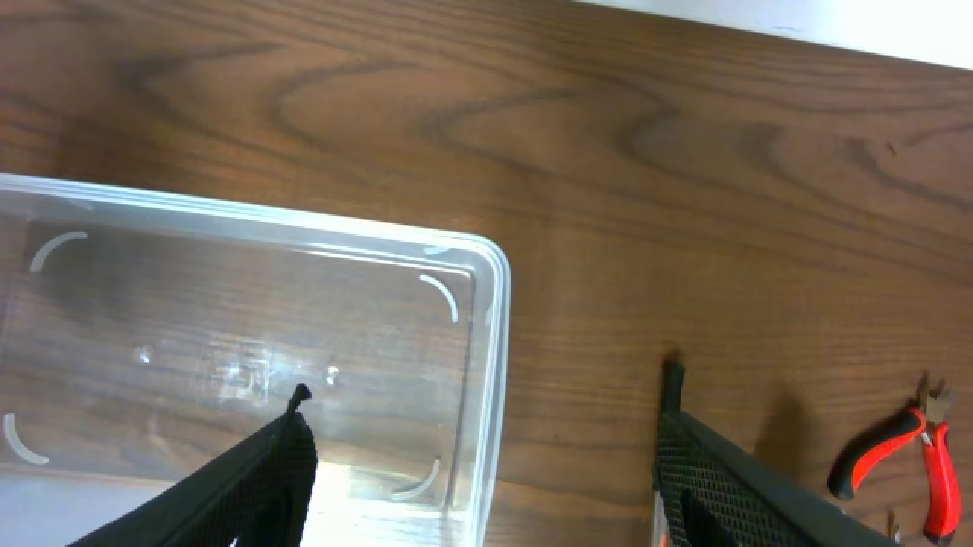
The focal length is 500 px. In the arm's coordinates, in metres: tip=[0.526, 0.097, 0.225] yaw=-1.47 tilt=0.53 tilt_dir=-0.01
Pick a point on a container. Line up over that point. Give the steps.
Container: at (187, 303)
Where the gripper would land: (460, 358)
Offset right in the picture ≈ -0.177 m
Offset up in the picture ≈ 0.034 m
Picture right, in the arm's axes = (cos(yaw), sin(yaw)) = (cos(-1.47), sin(-1.47)) = (0.101, -0.995)
Picture up, in the arm's axes = (-sin(yaw), cos(yaw)) = (0.995, 0.101)
Move = offset right × picture right + offset up × picture up = -0.177 × (0.101, -0.995) + 0.034 × (0.995, 0.101) = (0.016, 0.180) m
New position = tip + move = (0.526, 0.097) + (0.016, 0.180) = (0.542, 0.277) m
Length of the move = √(0.016² + 0.180²) = 0.181 m
Lined up to begin with (within 0.02 m)? 0.181 ≥ 0.02, so no
